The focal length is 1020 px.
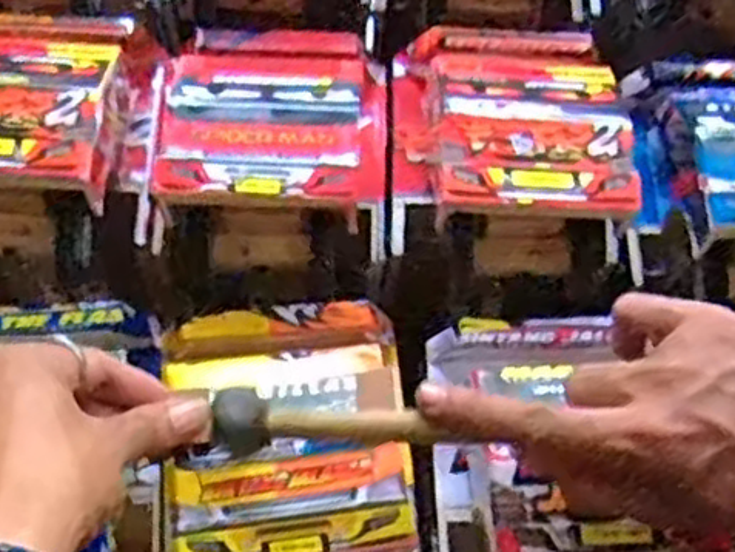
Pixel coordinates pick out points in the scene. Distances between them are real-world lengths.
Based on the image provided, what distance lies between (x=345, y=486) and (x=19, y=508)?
15.9 cm

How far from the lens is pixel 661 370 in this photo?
38.5 cm

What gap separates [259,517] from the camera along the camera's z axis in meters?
0.431

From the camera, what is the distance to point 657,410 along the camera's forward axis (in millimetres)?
377

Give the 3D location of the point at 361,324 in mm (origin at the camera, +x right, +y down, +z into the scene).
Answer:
(-3, 25, 527)

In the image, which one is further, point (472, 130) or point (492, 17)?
point (492, 17)

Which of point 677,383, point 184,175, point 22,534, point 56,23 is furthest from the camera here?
point 56,23

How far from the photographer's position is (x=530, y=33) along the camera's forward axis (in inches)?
23.52

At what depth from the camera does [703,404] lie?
37.5cm

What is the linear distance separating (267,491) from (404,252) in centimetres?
19.0

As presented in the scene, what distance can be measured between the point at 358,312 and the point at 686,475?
0.206 meters

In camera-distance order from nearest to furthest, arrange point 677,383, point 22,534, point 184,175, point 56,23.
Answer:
point 22,534 < point 677,383 < point 184,175 < point 56,23

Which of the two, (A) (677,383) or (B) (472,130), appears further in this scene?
(B) (472,130)

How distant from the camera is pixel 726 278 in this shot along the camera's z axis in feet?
1.754

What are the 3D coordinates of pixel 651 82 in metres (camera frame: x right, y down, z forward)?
(0.167, -0.114, 0.599)

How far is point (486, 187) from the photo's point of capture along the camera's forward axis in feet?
1.642

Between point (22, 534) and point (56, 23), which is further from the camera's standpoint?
point (56, 23)

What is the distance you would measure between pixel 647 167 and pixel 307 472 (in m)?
0.276

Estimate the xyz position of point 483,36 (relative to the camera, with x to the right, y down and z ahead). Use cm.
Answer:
(6.7, -13.9, 58.8)

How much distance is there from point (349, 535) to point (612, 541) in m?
0.112

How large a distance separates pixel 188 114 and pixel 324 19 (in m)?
0.190

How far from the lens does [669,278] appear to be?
23.75 inches

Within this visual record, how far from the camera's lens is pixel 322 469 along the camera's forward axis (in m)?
0.445
